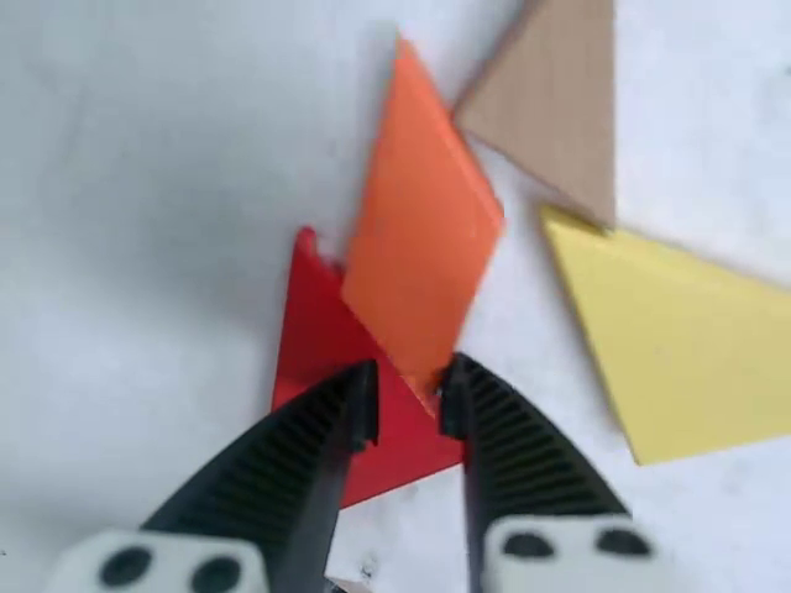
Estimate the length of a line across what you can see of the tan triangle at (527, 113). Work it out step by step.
Real size ~ 2.4 cm
Endpoints: (454, 113), (613, 113)
Size in the image = 613 - 454 = 159 px
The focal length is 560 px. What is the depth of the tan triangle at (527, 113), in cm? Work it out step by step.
Distance = focal length * real size / size in the image = 560 * 2.4 / 159 = 8.5 cm
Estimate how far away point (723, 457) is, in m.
0.128
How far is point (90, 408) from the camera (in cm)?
14.4
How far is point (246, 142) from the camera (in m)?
0.094
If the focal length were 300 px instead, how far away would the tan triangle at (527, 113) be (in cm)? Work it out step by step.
Distance = focal length * real size / size in the image = 300 * 2.4 / 159 = 4.5 cm
